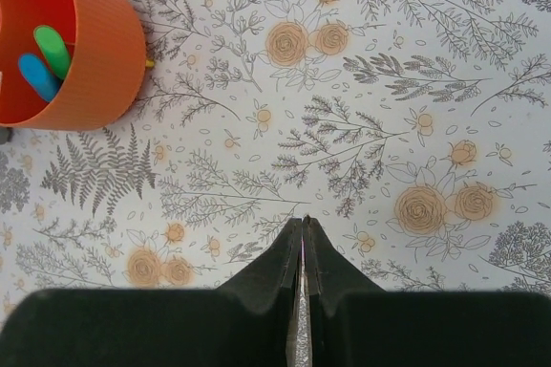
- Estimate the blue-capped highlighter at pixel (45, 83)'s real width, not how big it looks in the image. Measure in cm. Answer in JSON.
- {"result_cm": 1.6}
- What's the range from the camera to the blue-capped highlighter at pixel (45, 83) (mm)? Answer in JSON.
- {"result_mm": 267}
